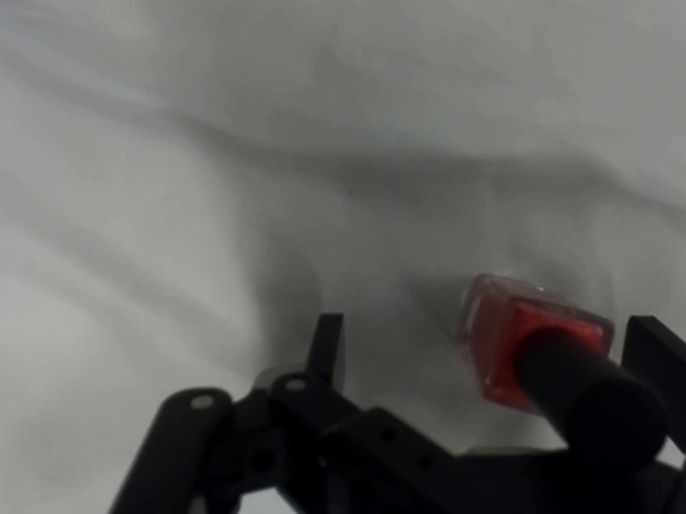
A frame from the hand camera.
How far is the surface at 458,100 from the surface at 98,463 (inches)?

6.6 inches

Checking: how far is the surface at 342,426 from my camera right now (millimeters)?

94 millimeters

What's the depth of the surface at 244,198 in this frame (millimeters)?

163 millimeters

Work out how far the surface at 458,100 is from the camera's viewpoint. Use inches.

6.0 inches

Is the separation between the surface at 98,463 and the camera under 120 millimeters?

Nope

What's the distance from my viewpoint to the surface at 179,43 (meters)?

0.156 meters

